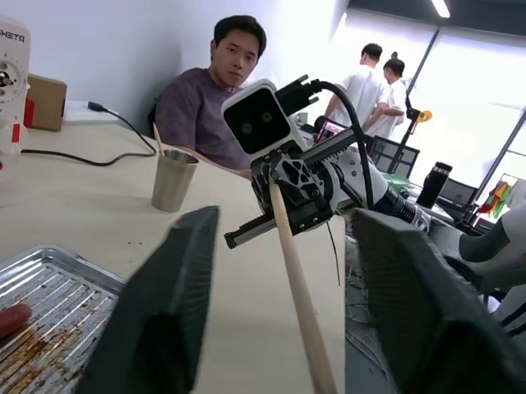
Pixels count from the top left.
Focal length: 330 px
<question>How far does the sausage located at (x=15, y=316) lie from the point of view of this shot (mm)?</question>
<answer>Roughly 224 mm.</answer>
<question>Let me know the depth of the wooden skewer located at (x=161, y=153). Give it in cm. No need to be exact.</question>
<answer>That's 47 cm.</answer>
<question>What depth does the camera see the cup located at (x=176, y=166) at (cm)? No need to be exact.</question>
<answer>Depth: 47 cm.</answer>
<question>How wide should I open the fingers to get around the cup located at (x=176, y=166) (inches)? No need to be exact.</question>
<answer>Close to 2 in.</answer>
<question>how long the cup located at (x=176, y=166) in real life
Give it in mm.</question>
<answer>It's about 99 mm long.</answer>
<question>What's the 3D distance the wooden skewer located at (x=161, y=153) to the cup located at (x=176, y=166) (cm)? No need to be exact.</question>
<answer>3 cm</answer>
